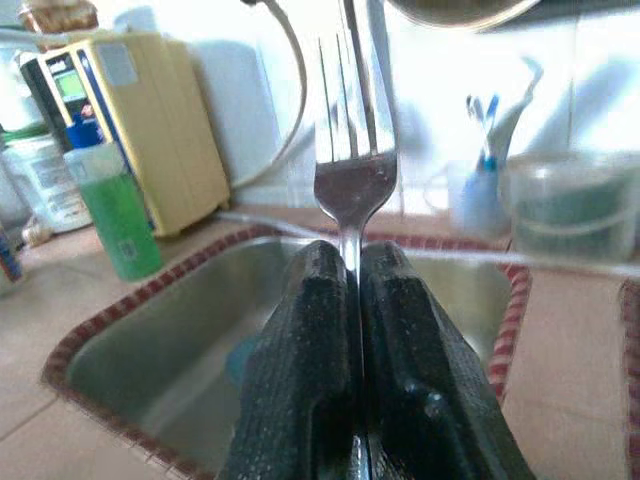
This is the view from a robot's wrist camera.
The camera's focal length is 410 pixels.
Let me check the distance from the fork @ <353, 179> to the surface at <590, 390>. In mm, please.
They're about 238mm apart.
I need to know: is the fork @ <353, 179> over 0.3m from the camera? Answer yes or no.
no
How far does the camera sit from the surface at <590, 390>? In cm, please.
25.2cm.
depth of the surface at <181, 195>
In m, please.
0.602m or so.
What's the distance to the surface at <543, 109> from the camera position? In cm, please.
It's about 41.3cm away.
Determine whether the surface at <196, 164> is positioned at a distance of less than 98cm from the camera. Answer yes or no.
yes
